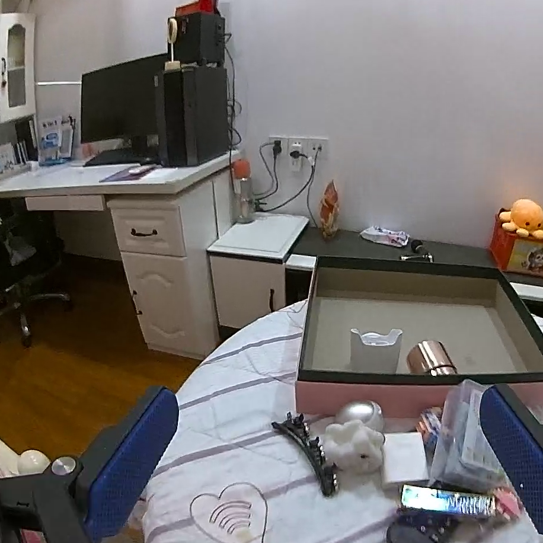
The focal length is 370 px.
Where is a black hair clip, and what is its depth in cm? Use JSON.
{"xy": [308, 446], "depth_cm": 30.7}
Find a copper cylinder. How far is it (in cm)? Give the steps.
Position in the image: (431, 358)
Opposite edges: (406, 358), (450, 358)
Apparent size = 450 - 406 = 44 px
Actual size: about 4.7 cm
Depth = focal length * actual size / apparent size = 370 * 4.7 / 44 = 39.5 cm
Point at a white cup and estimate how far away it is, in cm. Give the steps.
Position in the image: (374, 348)
Opposite edges: (350, 351), (400, 351)
Apparent size = 400 - 350 = 50 px
Actual size: about 5.2 cm
Depth = focal length * actual size / apparent size = 370 * 5.2 / 50 = 38.5 cm
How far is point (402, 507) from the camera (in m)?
0.24
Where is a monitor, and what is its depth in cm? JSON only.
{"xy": [121, 108], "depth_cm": 130.1}
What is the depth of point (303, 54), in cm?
124.7
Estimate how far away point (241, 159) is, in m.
1.42
